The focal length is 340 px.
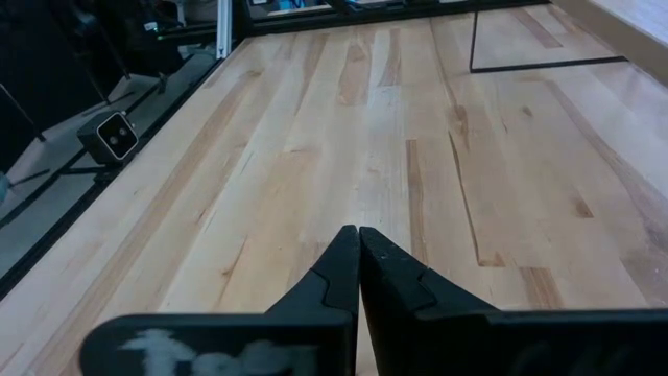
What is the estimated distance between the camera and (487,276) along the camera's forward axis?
223 mm

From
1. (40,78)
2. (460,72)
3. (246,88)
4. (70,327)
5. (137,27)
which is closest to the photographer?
(70,327)

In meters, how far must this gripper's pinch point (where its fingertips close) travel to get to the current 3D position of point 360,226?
0.165

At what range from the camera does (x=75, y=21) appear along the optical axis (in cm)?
265.9

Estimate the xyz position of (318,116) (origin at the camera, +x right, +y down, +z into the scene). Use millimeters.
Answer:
(-16, -86, 418)

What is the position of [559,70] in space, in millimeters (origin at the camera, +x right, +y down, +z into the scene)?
(283, -144, 417)

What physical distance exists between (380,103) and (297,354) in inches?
16.01

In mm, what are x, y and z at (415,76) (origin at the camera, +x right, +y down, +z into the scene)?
(114, -150, 461)

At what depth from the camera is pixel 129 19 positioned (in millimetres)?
739

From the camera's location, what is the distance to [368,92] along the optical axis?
44.7cm

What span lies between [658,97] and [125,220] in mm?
545

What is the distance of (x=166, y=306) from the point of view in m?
0.242

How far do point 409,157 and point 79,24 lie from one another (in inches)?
134.25

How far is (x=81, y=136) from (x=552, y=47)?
23.65 inches

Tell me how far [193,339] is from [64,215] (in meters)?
0.400

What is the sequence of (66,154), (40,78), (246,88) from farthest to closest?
(40,78) → (66,154) → (246,88)

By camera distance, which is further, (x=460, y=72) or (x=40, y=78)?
(x=40, y=78)

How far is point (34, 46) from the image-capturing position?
7.793 ft

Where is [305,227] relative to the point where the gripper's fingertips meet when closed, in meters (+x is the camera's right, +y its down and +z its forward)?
(-0.032, 0.015, 0.172)

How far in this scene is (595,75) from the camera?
0.393 metres

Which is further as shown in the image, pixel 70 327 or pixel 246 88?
pixel 246 88

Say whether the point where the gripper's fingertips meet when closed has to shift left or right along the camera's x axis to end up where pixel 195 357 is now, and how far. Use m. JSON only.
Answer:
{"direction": "left", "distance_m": 0.024}

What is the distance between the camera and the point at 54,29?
250.9 centimetres

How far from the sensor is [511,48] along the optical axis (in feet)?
1.586

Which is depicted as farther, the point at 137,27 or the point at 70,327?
the point at 137,27

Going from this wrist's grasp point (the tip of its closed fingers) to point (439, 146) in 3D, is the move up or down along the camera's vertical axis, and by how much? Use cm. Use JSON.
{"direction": "up", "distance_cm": 5.8}

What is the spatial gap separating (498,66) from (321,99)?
0.783 ft
